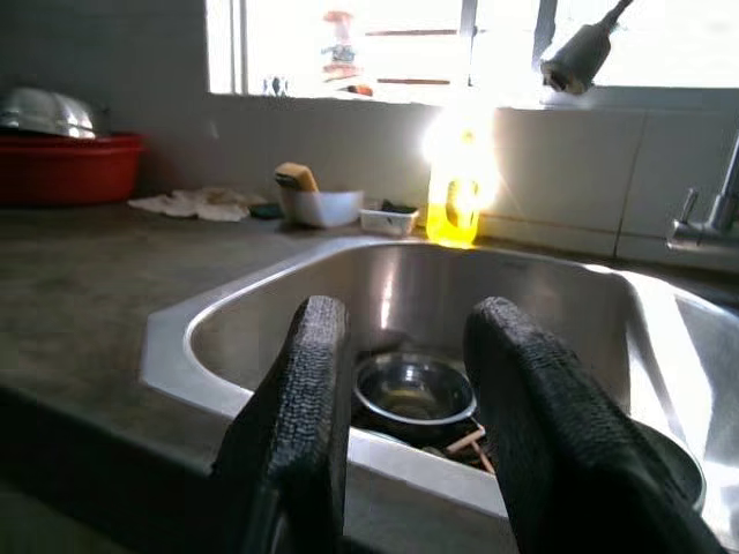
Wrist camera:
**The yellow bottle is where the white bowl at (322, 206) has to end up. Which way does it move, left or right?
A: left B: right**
B: right

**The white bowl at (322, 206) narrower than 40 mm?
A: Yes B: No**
B: No

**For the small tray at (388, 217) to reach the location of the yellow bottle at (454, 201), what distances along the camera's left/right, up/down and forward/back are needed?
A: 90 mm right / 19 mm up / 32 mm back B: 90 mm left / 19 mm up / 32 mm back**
A: 90 mm right / 19 mm up / 32 mm back

